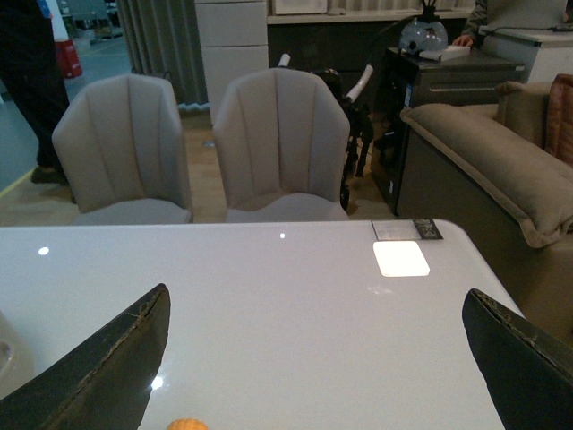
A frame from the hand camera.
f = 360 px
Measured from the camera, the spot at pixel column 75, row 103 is 45 in away.
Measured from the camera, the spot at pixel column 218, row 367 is 19 in away.
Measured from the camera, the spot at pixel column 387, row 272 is 26 in away.
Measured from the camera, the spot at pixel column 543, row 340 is 3 in away.
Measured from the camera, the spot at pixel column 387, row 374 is 19 in away.
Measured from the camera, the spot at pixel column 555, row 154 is 54 in away.
